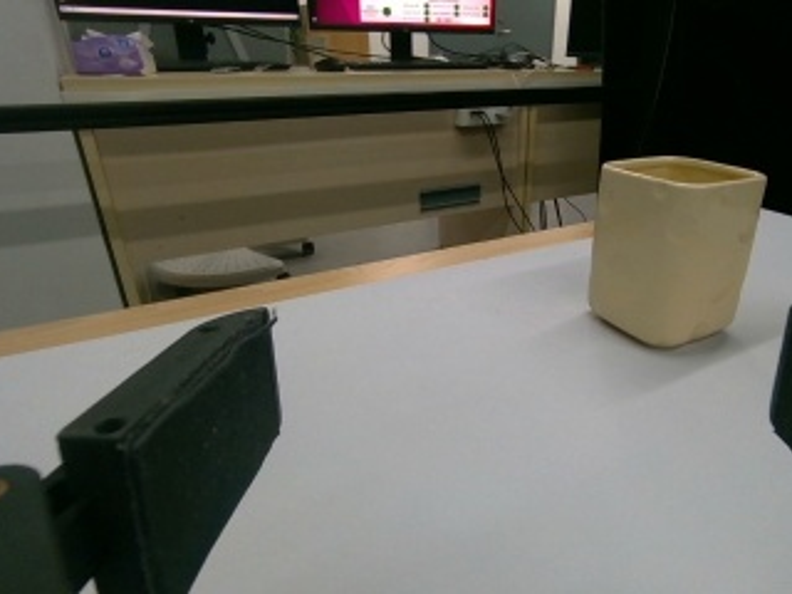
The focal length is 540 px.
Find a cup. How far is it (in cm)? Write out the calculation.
Position in the image: (676, 248)
Edges: (594, 239), (748, 265)
Apparent size = √((748 - 594)² + (265 - 239)²) = 156 px
Actual size ≈ 9.8 cm
Distance from the camera = focal length · actual size / apparent size = 540 · 9.8 / 156 = 33.9 cm
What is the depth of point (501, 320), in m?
0.393
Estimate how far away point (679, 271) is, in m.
0.322
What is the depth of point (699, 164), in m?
0.371
